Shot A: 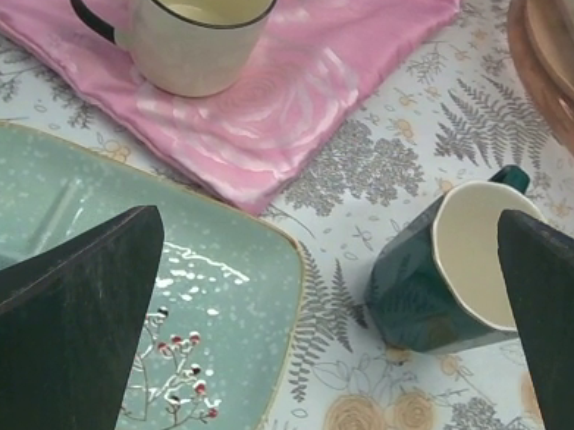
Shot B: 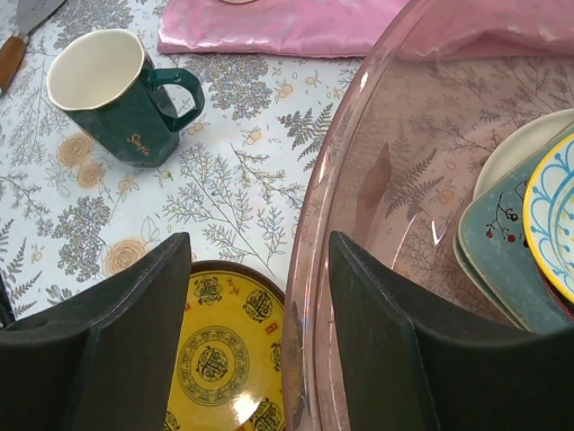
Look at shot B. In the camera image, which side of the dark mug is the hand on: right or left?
right

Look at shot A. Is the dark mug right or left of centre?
right

